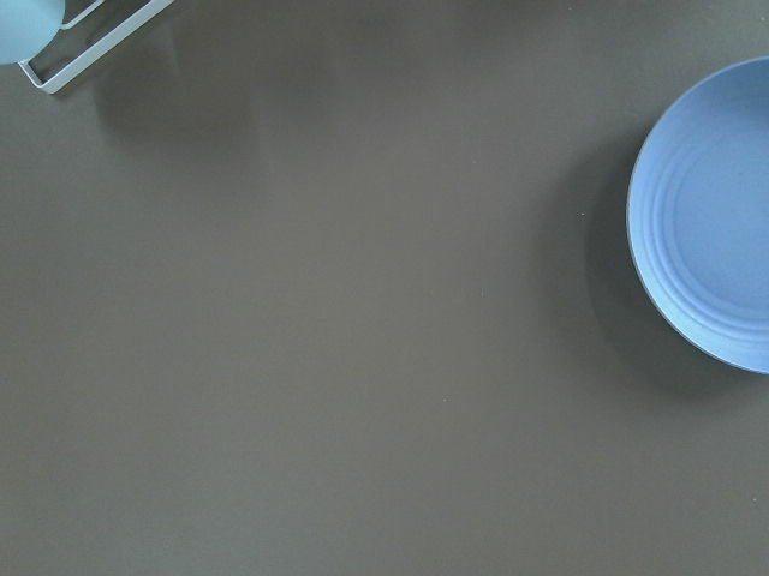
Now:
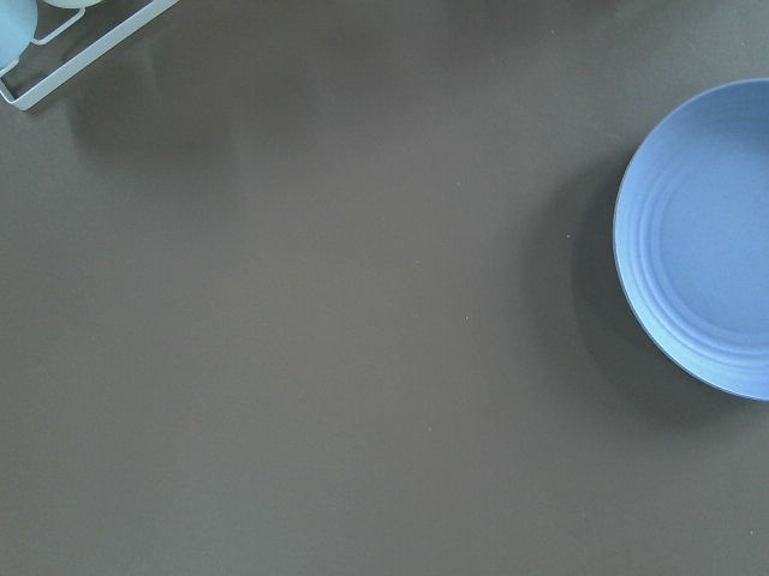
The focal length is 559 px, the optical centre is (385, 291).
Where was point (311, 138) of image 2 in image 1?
[330, 118]
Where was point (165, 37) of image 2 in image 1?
[186, 19]
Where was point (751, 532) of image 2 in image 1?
[755, 499]
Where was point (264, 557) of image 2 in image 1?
[290, 518]
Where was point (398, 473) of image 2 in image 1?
[415, 441]
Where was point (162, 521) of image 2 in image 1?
[194, 485]
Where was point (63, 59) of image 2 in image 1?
[88, 42]
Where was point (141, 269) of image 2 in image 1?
[168, 247]
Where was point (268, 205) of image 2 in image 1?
[289, 185]
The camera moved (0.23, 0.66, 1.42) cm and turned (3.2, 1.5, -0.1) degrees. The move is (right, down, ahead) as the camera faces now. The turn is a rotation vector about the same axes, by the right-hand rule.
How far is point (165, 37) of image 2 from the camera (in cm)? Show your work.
In image 1: (186, 19)
Lens distortion: small
With the camera's turn undone = (186, 19) rotated by (-3.2, -1.5, 0.1) degrees = (175, 54)
Shift in y = 54 - 37 = 17 px
Pixels from centre = 54 - 291 = -237 px
Depth = (focal length * move down - pixels from centre * move ahead) / shift = (559 * 0.66 - (-237) * 1.42) / 17 = (368.94 - (-336.54)) / 17 = 705.48 / 17 = 41.5 cm
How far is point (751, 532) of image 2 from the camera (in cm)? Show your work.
In image 1: (755, 499)
Lens distortion: small
With the camera's turn undone = (755, 499) rotated by (-3.2, -1.5, 0.1) degrees = (742, 532)
Shift in x = 742 - 751 = -9 px, too small to triangulate
Depth ~ 39.5 cm
